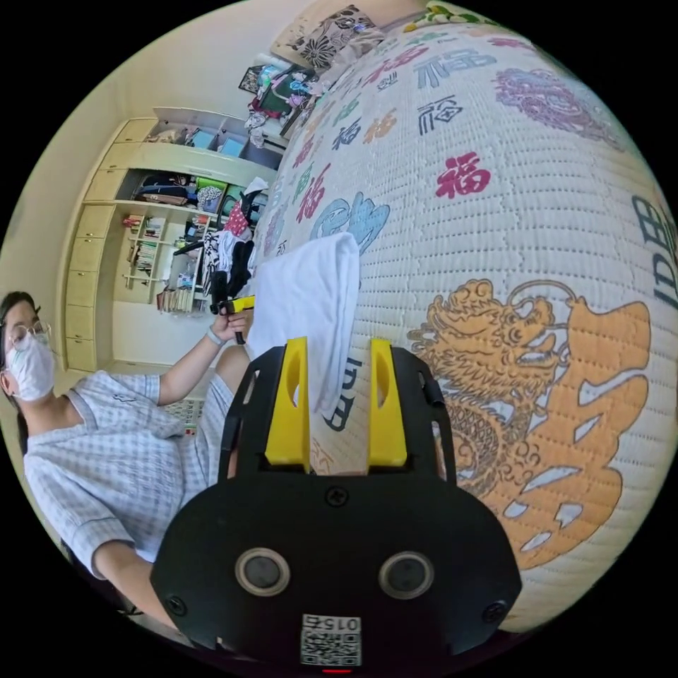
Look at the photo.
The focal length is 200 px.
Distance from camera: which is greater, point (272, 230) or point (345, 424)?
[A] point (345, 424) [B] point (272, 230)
B
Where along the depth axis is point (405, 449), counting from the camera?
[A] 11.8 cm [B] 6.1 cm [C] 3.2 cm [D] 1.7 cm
B
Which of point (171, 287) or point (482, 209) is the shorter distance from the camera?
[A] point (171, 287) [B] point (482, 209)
B
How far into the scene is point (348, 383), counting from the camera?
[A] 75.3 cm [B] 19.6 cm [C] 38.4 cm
B
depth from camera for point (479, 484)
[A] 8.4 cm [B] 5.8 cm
A
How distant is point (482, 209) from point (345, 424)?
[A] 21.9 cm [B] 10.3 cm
A
